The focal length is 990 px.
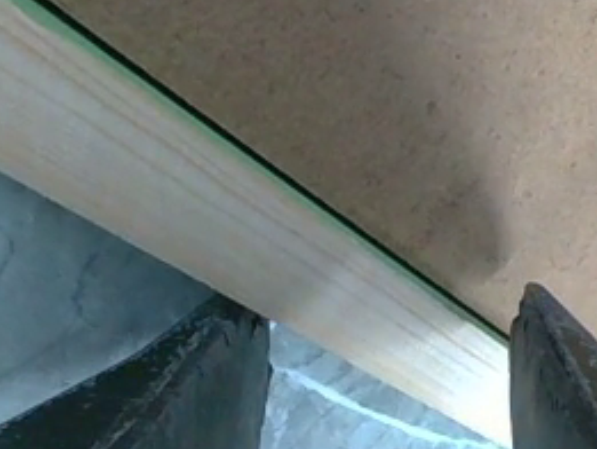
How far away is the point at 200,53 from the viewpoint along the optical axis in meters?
0.114

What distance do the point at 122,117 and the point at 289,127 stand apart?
2.3 cm

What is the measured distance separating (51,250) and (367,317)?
1.82 inches

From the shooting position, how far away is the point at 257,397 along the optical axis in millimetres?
159

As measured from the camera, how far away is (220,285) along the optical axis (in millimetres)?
134

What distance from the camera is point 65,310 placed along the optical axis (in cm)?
14.0

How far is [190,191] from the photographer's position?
122mm

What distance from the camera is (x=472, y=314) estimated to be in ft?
0.531

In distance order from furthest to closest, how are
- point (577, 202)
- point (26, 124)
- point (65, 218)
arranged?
point (577, 202) → point (65, 218) → point (26, 124)

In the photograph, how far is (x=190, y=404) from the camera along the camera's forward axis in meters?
0.116

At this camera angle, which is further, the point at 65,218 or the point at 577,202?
the point at 577,202

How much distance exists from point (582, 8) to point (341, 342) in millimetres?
61

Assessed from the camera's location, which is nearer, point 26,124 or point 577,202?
point 26,124

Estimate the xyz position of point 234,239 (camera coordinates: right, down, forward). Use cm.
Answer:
(-0.8, 0.2, 12.9)

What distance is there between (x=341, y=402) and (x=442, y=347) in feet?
0.086

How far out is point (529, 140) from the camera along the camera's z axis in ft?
0.483

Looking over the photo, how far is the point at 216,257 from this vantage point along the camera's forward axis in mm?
130

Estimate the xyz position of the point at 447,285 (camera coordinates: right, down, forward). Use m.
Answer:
(0.024, 0.010, 0.157)

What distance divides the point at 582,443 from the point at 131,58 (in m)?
0.063

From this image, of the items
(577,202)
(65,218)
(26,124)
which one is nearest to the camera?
(26,124)

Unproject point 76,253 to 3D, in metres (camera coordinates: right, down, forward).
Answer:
(-0.029, 0.004, 0.136)

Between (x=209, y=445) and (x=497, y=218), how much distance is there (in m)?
0.058
